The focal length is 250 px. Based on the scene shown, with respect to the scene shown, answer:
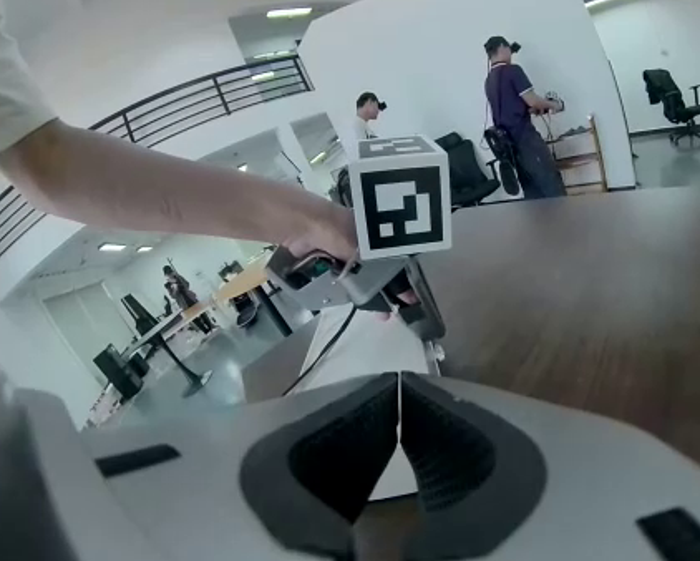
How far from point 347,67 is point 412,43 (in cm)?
123.0

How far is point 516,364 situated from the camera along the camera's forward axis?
9.06 inches

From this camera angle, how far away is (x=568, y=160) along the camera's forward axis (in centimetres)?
149.9

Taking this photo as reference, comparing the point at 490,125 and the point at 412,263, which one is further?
the point at 490,125

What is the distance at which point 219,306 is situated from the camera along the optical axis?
12.989 ft

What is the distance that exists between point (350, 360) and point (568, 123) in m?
2.64

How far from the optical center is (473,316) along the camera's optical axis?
1.087 ft

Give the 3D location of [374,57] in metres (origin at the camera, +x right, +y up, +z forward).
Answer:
(0.188, 2.862, 2.506)

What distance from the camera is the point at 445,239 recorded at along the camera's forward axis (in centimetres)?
15.7

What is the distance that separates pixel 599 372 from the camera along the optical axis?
0.16 m

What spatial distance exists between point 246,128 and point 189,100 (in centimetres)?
106.6

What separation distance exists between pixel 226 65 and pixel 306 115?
5.611ft

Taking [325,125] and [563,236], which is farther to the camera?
[325,125]

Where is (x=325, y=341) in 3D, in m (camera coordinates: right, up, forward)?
(-0.033, -0.081, 0.338)

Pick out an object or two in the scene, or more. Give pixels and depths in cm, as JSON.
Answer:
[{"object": "box", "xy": [352, 352], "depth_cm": 29.5}]

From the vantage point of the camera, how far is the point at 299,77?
12.641 ft

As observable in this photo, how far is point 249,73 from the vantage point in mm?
3479
